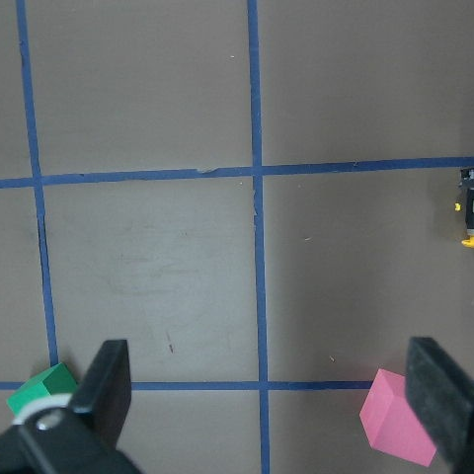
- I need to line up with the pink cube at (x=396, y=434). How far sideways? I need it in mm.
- 140 millimeters to the right
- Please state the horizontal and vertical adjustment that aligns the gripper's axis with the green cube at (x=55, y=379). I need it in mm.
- 215 millimeters to the left / 189 millimeters down
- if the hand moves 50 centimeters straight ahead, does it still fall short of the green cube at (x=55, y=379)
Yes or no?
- no
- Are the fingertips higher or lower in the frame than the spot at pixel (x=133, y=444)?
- higher
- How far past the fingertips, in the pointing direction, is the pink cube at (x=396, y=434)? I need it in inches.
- approx. 10.0 inches
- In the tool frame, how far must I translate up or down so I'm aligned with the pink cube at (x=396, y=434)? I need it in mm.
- 209 millimeters down
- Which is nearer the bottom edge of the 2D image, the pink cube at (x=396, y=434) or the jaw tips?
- the pink cube at (x=396, y=434)
